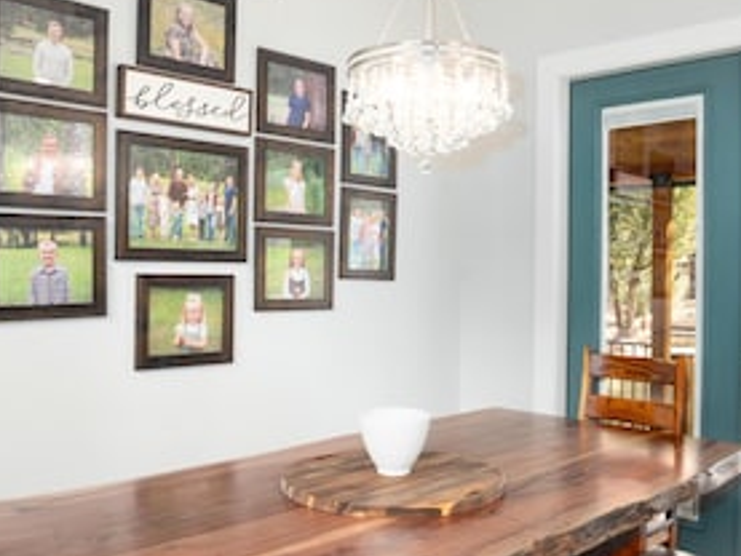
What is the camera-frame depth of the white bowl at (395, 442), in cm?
192.5
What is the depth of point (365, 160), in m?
3.779
